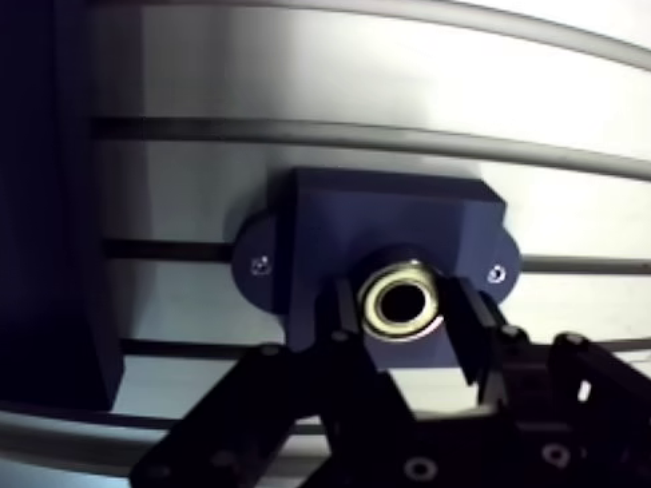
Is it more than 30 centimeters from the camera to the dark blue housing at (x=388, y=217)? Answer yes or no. No
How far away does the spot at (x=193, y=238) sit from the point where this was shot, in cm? Roughly 20 centimeters.
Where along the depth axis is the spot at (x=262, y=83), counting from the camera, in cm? 17 centimeters from the camera.
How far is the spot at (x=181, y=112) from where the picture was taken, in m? 0.17 meters.
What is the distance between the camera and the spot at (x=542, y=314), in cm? Around 23 centimeters.
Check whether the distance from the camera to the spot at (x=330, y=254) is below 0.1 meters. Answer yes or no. No
